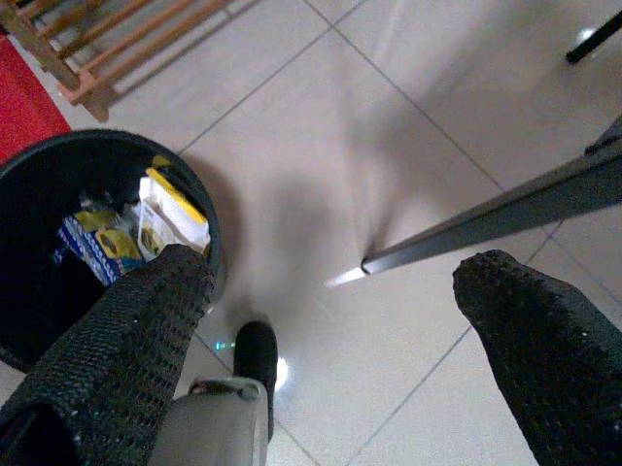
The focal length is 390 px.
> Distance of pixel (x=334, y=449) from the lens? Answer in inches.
24.4 in
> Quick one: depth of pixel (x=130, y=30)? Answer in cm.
69.6 cm
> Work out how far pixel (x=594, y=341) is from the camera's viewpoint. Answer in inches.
2.4 in
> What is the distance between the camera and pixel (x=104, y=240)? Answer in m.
0.505 m
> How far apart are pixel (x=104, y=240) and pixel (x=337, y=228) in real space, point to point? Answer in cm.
35.5 cm
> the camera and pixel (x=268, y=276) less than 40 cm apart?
no
